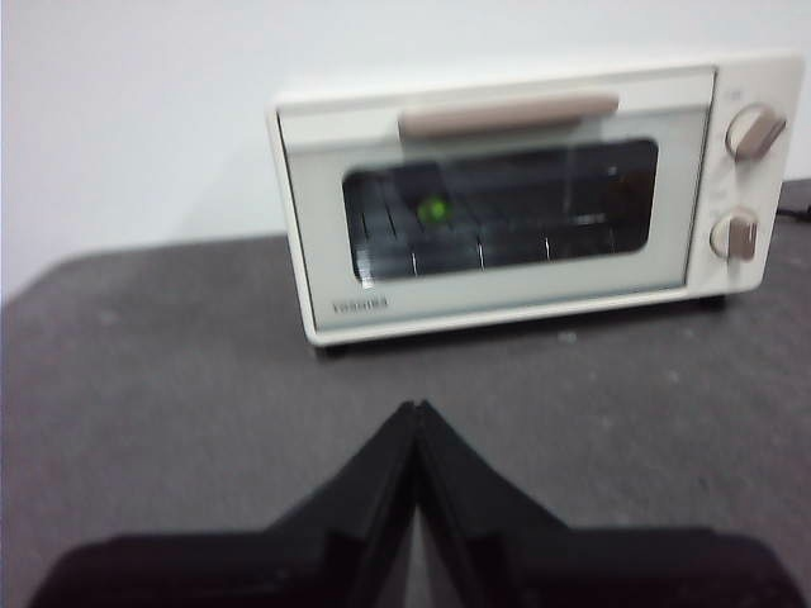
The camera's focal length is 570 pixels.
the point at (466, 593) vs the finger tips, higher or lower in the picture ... Lower
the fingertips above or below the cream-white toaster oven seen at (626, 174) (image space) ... Below
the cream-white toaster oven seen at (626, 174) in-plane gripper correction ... Right 5.9 inches and up 0.6 inches
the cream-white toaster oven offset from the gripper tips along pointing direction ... 11.9 inches
